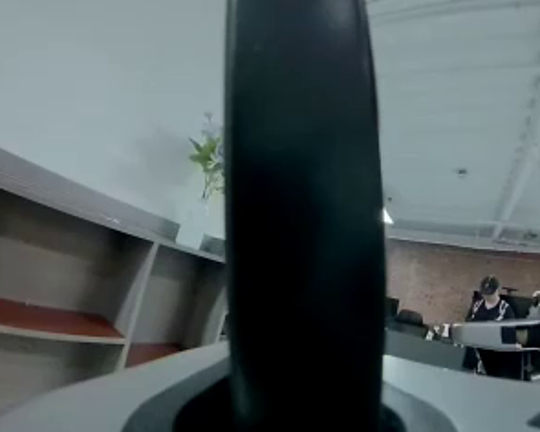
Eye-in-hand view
Operator: whether the point at (x=66, y=284) is farther from the viewer than the point at (x=431, y=4)
Yes or no?
Robot: No.
Operator: whether the point at (x=456, y=28) is farther from the viewer than the point at (x=39, y=130)
Yes or no?
Robot: Yes.
Operator: whether the point at (x=524, y=248) is farther from the viewer than the point at (x=387, y=28)
Yes or no?
Robot: Yes.
Operator: Given 0.1 m, is the point at (x=341, y=116) nearer the camera than that? Yes or no?
Robot: Yes.
Operator: Distance from the point at (x=341, y=116) to the point at (x=387, y=28) in metres? Roughly is fine.
Robot: 2.0 m.
Operator: How distant is the point at (x=66, y=284) from the point at (x=456, y=28) in metres? Roughly is fine.
Robot: 2.2 m.
